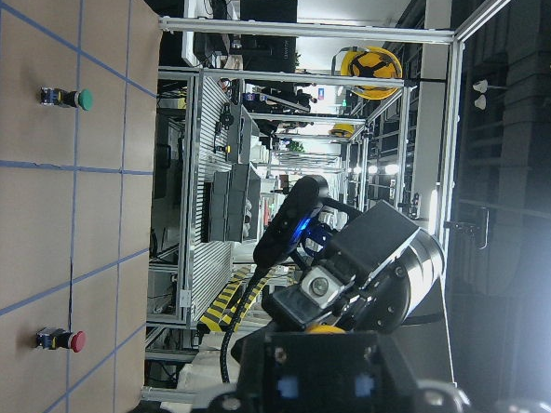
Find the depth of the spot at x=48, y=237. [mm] 822
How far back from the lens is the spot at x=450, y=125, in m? 1.337
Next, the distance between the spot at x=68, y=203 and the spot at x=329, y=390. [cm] 86.8
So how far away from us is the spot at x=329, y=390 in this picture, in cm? 13.2
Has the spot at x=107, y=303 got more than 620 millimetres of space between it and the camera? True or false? true
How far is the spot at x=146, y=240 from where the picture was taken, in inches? 53.0
